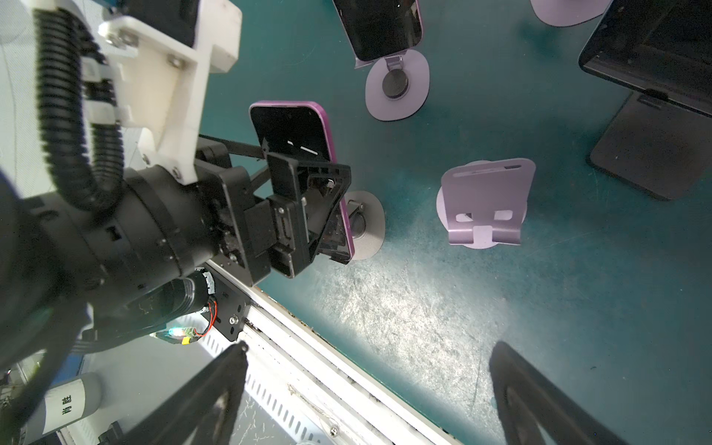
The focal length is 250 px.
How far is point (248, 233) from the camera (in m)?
0.131
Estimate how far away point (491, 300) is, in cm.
25.5
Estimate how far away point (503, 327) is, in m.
0.249
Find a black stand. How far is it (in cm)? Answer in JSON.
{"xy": [653, 147], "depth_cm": 20.8}
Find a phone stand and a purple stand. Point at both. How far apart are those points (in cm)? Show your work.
Phone stand: at (367, 215), depth ≈ 31.5 cm
Purple stand: at (386, 108), depth ≈ 31.4 cm
Difference in the image plane ≈ 12.8 cm
Depth difference = 31.5 - 31.4 = 0.1 cm
Straight-line distance = √(difference in the image plane² + depth difference²) = √(12.8² + 0.1²) = 12.8 cm
